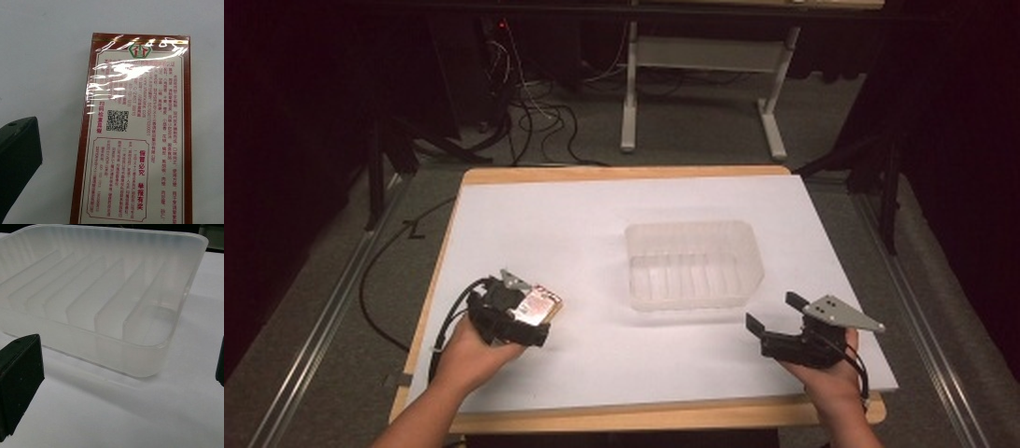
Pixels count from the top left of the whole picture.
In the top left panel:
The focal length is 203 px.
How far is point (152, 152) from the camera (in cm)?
10.4
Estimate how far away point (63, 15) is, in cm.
15.8
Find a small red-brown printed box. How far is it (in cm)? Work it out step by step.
Location: (136, 135)
Opposite edges: (81, 128), (190, 128)
Size in the image = 190 - 81 = 109 px
Physical size ≈ 5.8 cm
Distance from the camera = focal length · physical size / size in the image = 203 · 5.8 / 109 = 10.8 cm
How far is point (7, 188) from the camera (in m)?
0.07
